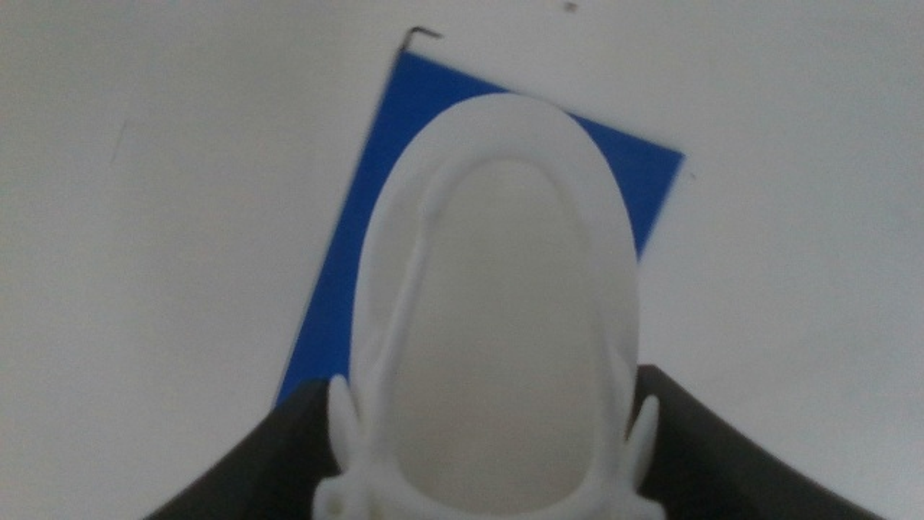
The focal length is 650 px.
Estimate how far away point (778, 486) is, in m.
0.078
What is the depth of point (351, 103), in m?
0.219
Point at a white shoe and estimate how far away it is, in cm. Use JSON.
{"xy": [480, 410], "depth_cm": 12.1}
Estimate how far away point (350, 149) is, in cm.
22.0
